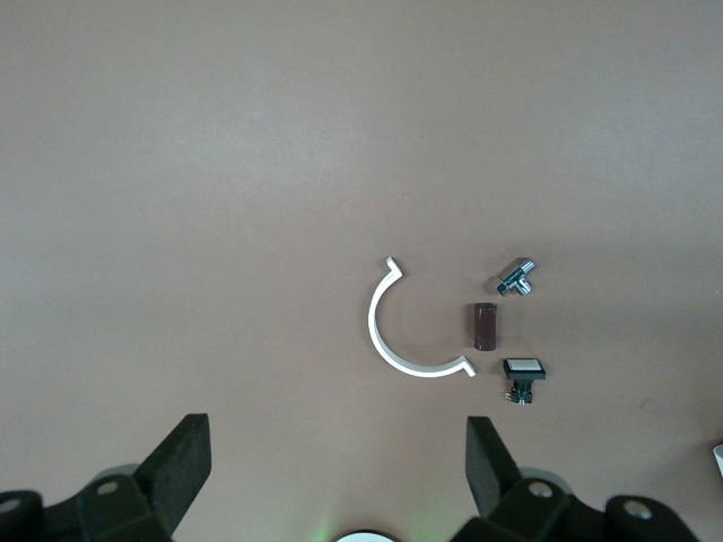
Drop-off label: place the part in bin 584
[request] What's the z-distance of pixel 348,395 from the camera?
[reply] I'd say 651 millimeters.
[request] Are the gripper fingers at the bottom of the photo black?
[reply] Yes, both gripper fingers are black.
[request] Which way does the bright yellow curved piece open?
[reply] The curved piece is white, not yellow, and it opens toward the upper right.
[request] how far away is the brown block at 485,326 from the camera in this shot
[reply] Depth: 586 millimeters.
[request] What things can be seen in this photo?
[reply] A curved white piece, a shiny metal T-shaped fitting, a dark brown cylinder, a small dark part with a pale top, partly visible pale objects at the right and bottom edges, and two black gripper fingers.
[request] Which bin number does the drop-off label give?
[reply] Bin 584
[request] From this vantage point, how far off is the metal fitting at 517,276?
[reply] About 575 millimeters.
